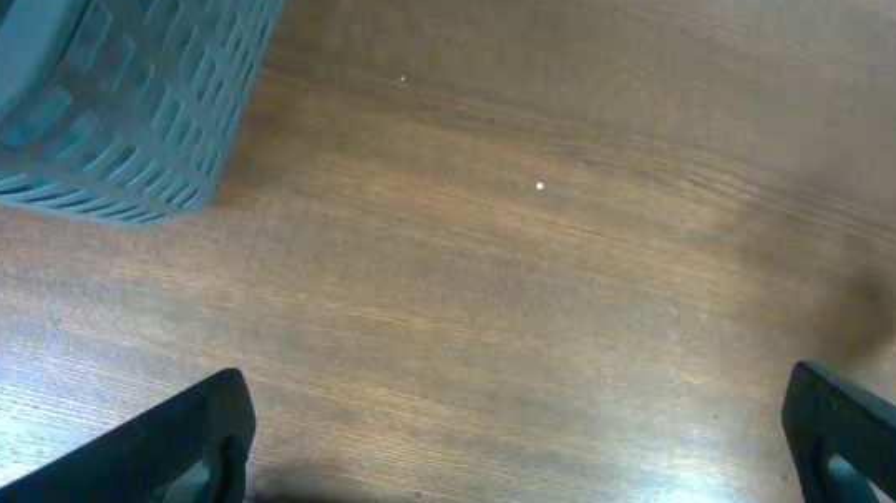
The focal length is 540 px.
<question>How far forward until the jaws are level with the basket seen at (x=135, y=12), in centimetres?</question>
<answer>18.1 centimetres.</answer>
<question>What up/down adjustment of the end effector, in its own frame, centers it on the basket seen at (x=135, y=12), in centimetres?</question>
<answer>Up by 4.5 centimetres.</answer>
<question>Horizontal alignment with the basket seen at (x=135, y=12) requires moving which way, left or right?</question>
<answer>Left.</answer>
